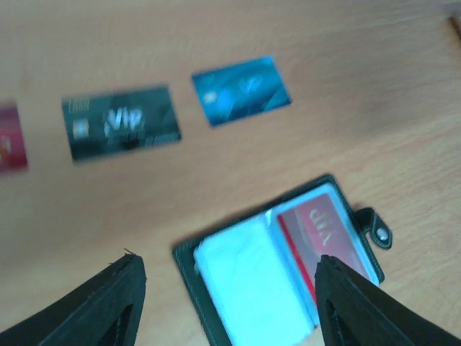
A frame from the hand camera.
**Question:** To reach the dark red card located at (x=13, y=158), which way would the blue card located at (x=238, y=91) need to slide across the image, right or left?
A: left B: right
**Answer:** A: left

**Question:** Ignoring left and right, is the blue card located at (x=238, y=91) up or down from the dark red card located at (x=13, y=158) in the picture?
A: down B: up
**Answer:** B: up

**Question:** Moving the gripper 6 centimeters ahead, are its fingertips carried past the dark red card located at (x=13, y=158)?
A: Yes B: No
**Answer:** B: No

